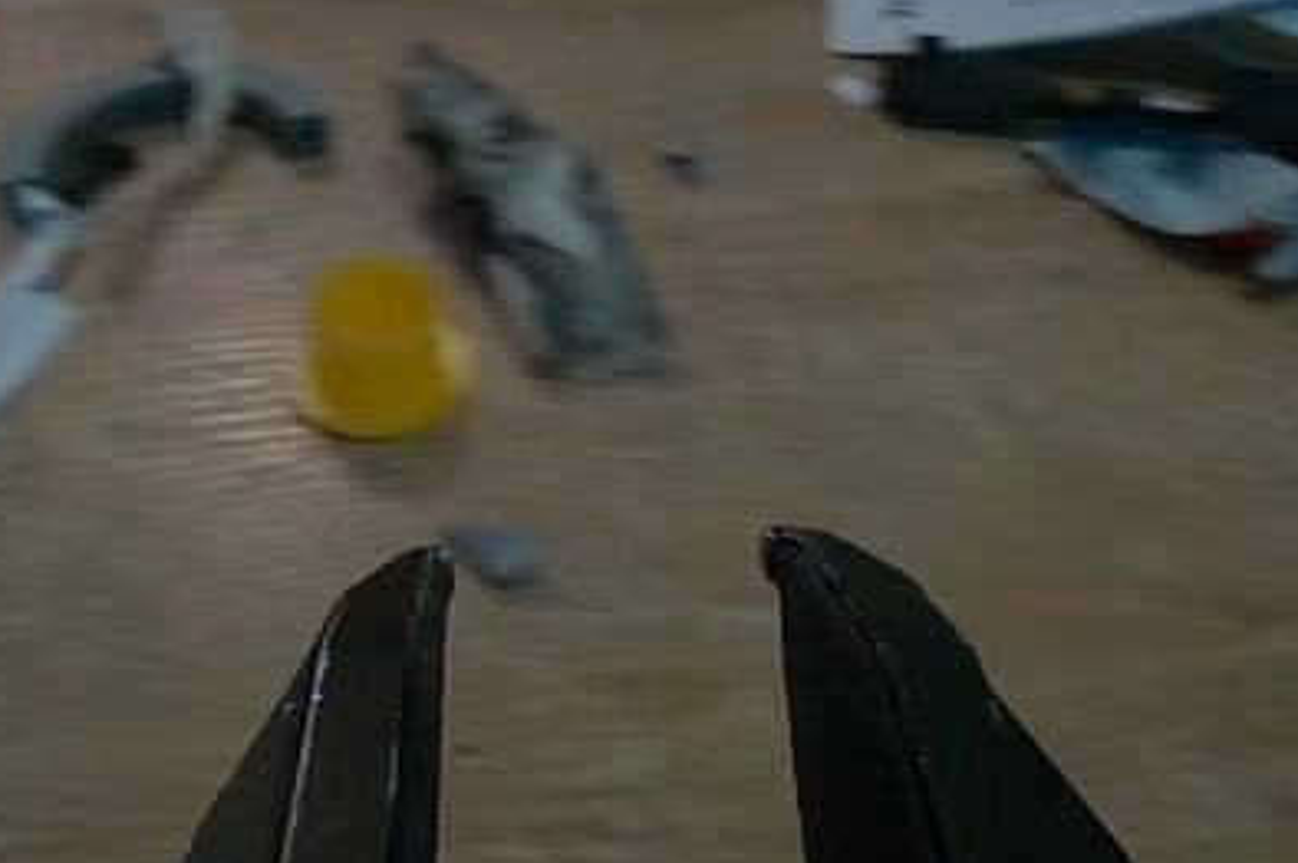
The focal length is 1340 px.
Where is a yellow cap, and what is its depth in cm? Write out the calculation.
Position in the image: (380, 344)
Opposite edges: (388, 258), (388, 443)
Span in the image = 443 - 258 = 185 px
Physical span ≈ 3.0 cm
Distance from the camera = focal length × physical span / span in the image = 1340 × 3.0 / 185 = 21.7 cm
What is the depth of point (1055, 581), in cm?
19.9
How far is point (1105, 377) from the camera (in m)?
0.23
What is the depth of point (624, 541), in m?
0.20
